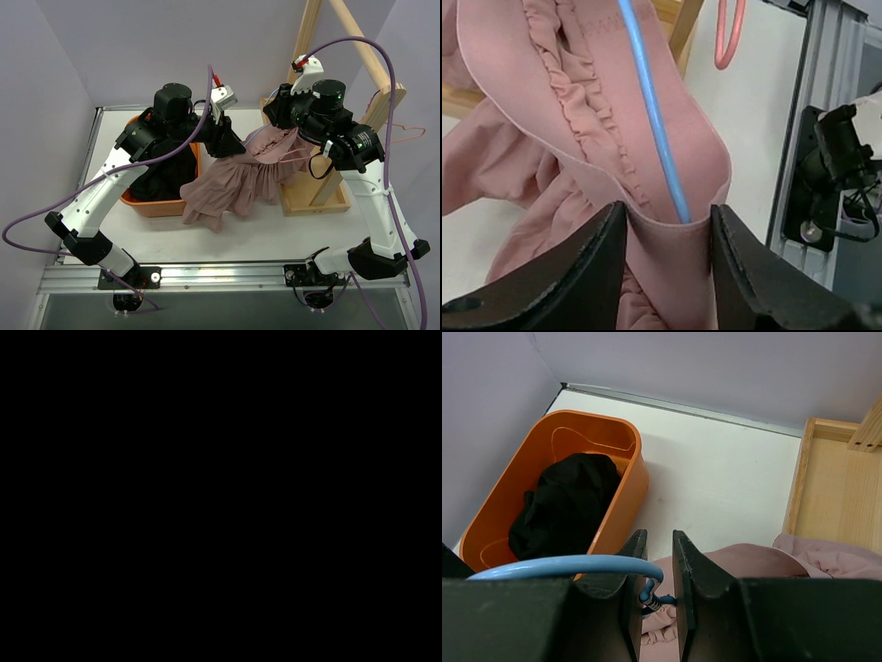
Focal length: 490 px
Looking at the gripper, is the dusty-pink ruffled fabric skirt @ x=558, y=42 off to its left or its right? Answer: left
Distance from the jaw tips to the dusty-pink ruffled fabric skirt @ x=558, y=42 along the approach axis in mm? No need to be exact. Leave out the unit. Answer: 119
